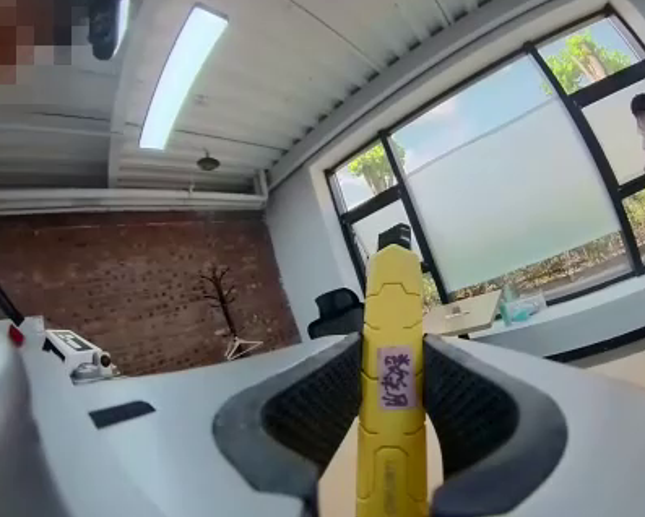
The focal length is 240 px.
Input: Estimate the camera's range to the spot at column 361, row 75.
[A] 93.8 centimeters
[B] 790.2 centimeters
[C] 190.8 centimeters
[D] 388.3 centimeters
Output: [C] 190.8 centimeters
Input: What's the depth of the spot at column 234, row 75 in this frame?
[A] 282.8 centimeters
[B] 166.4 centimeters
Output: [B] 166.4 centimeters
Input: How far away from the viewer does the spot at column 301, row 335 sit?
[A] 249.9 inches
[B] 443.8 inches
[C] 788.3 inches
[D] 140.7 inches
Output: [D] 140.7 inches
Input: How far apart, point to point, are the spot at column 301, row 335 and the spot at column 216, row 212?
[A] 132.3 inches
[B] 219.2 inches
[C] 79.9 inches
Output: [C] 79.9 inches
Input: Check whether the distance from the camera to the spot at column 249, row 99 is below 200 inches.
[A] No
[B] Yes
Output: [B] Yes
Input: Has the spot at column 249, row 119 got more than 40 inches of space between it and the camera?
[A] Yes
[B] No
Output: [A] Yes
